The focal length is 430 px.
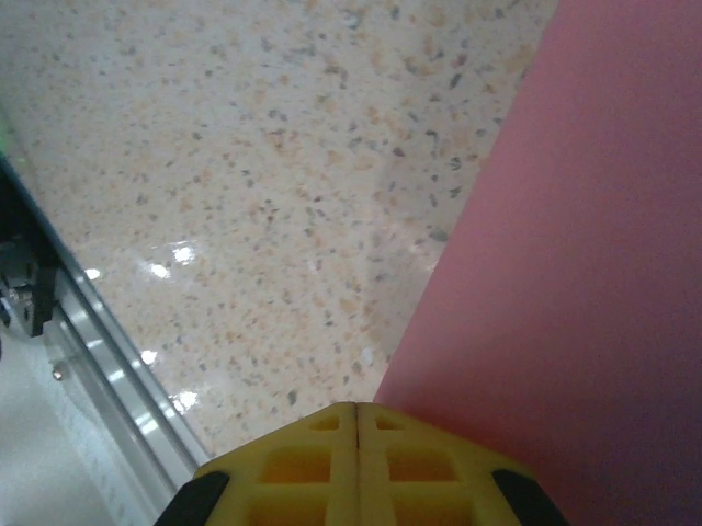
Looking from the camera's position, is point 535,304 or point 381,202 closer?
point 535,304

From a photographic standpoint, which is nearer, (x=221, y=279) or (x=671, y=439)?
(x=671, y=439)

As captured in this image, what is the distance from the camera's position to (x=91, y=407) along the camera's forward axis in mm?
241

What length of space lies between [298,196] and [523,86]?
0.204 feet

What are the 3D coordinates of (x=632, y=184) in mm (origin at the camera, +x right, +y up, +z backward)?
(43, 13, -65)

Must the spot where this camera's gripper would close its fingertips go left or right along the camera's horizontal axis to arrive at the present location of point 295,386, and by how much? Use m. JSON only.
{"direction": "left", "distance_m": 0.019}

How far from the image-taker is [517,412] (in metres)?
0.079

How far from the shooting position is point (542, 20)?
0.243ft

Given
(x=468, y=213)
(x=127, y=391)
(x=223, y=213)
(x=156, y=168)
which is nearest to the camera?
(x=468, y=213)

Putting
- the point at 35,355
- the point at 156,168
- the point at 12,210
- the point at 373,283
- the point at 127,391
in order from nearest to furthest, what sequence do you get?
the point at 373,283 < the point at 156,168 < the point at 127,391 < the point at 12,210 < the point at 35,355

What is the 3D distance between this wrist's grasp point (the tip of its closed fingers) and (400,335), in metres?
0.024

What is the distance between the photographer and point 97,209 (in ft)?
0.642

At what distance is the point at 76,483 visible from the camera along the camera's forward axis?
0.953 ft

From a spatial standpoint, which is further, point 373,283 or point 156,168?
point 156,168

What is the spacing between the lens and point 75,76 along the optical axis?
18.5 cm

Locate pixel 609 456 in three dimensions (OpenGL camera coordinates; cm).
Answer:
(4.2, -3.1, -7.0)

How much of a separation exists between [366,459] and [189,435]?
0.460 feet

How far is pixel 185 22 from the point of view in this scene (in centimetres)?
13.3

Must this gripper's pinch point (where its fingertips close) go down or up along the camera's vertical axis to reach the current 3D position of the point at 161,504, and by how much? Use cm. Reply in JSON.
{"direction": "down", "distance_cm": 8.2}

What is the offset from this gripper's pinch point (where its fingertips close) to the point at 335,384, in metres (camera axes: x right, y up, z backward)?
(-0.006, 0.002, -0.029)

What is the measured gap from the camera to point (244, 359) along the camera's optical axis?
5.76 inches

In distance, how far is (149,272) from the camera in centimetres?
17.6

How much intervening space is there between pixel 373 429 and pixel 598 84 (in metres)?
0.069

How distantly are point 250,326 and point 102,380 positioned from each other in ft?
0.457

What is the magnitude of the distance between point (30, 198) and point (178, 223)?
0.517ft

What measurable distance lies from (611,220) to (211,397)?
14.7 centimetres

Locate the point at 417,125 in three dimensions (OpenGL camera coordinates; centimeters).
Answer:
(1.4, 3.1, -9.2)
